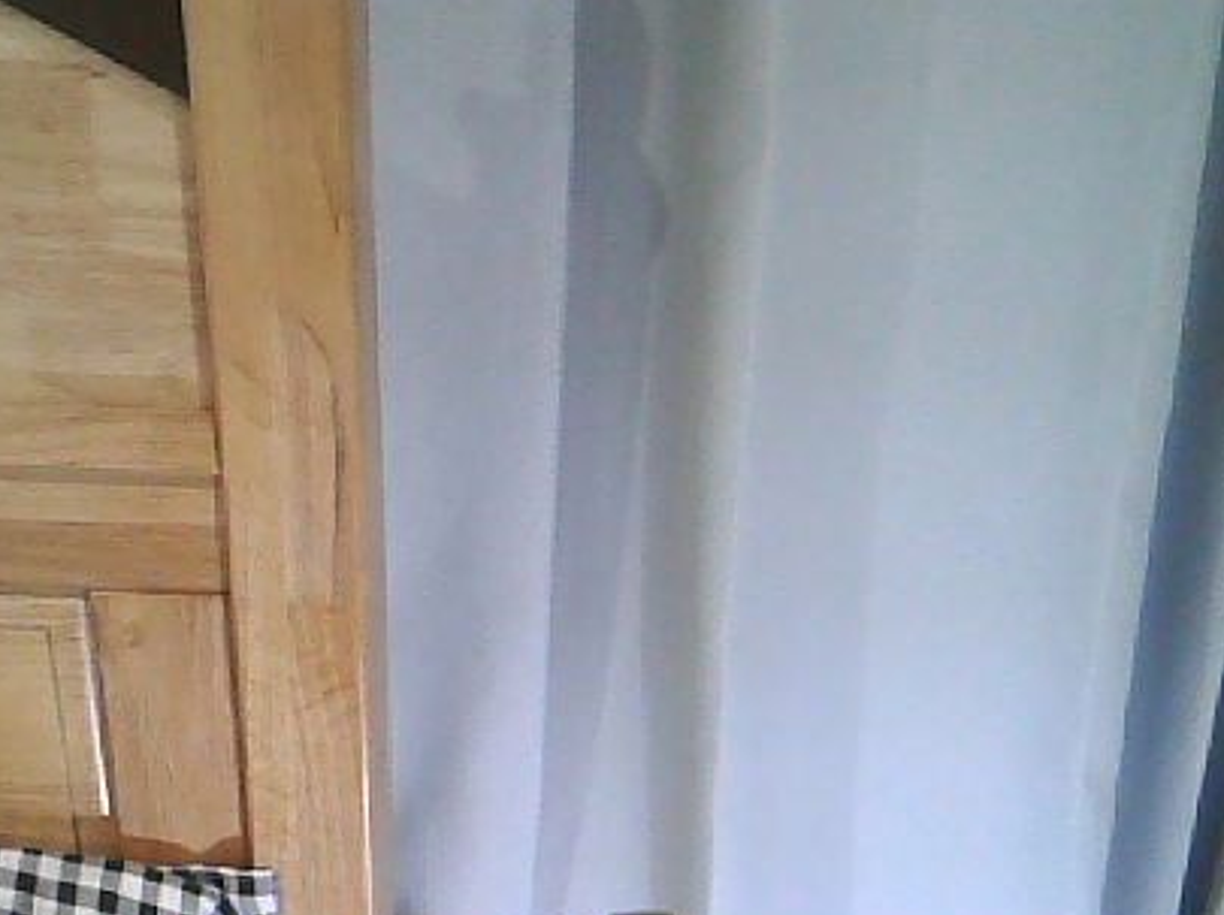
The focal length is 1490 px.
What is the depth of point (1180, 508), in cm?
85.4
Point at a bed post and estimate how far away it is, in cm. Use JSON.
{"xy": [270, 52], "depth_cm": 58.8}
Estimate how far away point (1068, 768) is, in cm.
81.1
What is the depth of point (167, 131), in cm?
61.2
